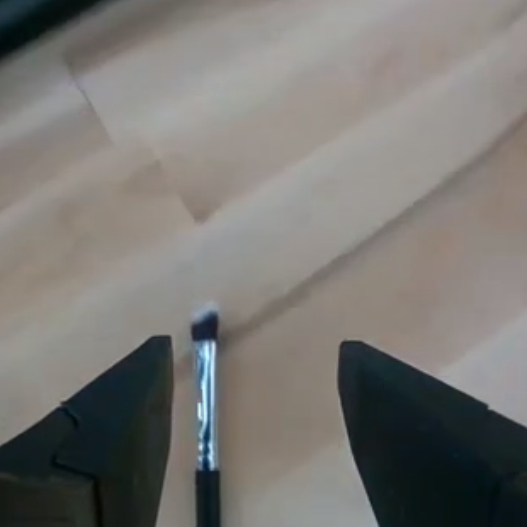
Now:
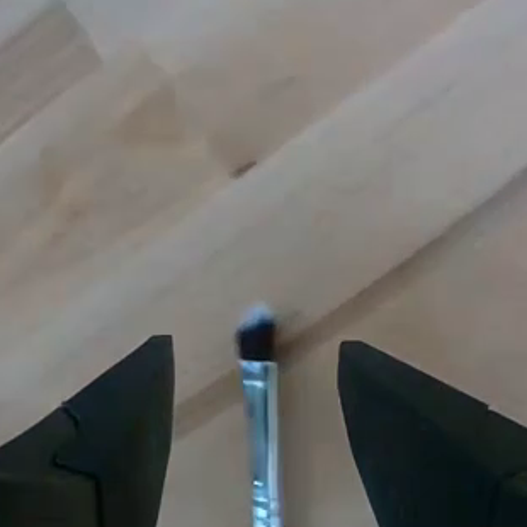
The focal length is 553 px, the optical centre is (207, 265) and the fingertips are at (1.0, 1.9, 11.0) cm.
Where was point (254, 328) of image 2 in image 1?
[204, 319]
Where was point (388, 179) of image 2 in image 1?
[309, 219]
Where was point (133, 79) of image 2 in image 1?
[134, 156]
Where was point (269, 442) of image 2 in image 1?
[212, 404]
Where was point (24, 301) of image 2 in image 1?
[35, 300]
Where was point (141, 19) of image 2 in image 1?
[145, 116]
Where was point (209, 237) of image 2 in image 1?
[177, 257]
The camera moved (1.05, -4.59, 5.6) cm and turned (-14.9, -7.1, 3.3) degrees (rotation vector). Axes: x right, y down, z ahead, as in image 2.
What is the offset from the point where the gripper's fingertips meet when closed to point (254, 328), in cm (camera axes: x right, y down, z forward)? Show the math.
In image 1: (204, 319)
Lens distortion: small
Without the rotation = (204, 319) rotated by (14.9, 7.1, -3.3) degrees = (272, 172)
Shift in y = 172 - 328 = -156 px
Pixels from centre = 172 - 265 = -93 px
Depth = (focal length × move down - pixels from centre × move ahead) / shift = (553 × (-4.59) - (-93) × 5.6) / (-156) = (-2538.27 - (-520.8)) / (-156) = -2017.47 / (-156) = 12.9 cm
Right of the camera = (x - centre x) × depth / focal length = (254 - 207) × 12.9 / 553 = 1.1 cm
Down from the camera = (y - centre y) × depth / focal length = (328 - 265) × 12.9 / 553 = 1.5 cm
From the fingertips = (right, down, depth) - fingertips = (1.1, 1.5, 12.9) - (1.0, 1.9, 11.0) = (0.1, -0.4, 1.9) cm
Is that point where the fingertips would close? no
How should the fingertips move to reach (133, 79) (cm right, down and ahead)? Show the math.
In image 1: (134, 156)
Lens distortion: small
Without the rotation = (134, 156) rotated by (14.9, 7.1, -3.3) degrees = (189, -1)
Shift in y = -1 - 79 = -80 px
Pixels from centre = -1 - 265 = -266 px
Depth = (focal length × move down - pixels from centre × move ahead) / shift = (553 × (-4.59) - (-266) × 5.6) / (-80) = (-2538.27 - (-1489.6)) / (-80) = -1048.67 / (-80) = 13.1 cm
Right of the camera = (x - centre x) × depth / focal length = (133 - 207) × 13.1 / 553 = -1.8 cm
Down from the camera = (y - centre y) × depth / focal length = (79 - 265) × 13.1 / 553 = -4.4 cm
From the fingertips = (right, down, depth) - fingertips = (-1.8, -4.4, 13.1) - (1.0, 1.9, 11.0) = (-2.8, -6.3, 2.1) cm
Is that point where the fingertips would close? no
